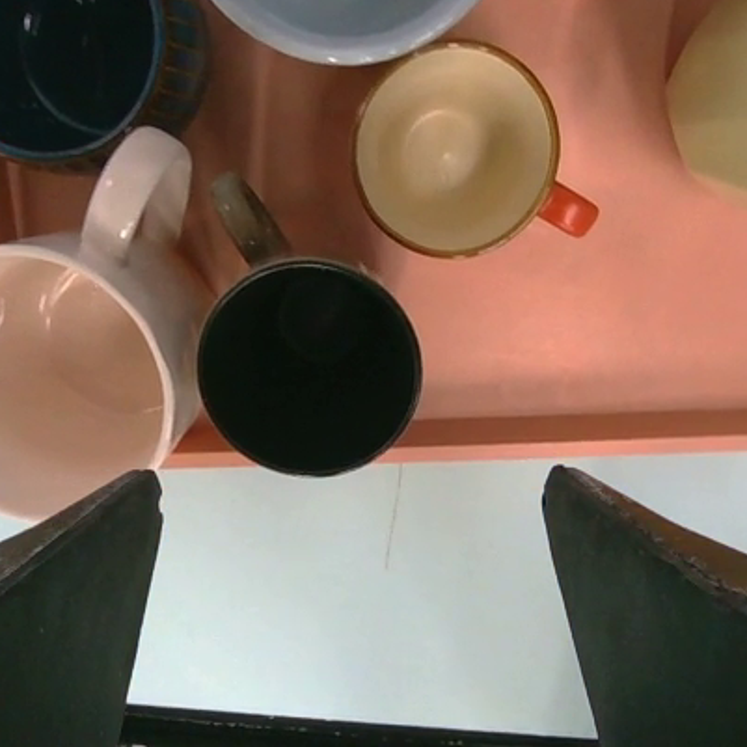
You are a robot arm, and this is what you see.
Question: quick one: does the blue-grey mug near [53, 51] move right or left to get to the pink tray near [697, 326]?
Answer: Right.

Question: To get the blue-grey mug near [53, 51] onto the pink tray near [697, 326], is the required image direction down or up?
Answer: Down.

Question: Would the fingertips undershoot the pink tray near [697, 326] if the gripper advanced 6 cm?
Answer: Yes.

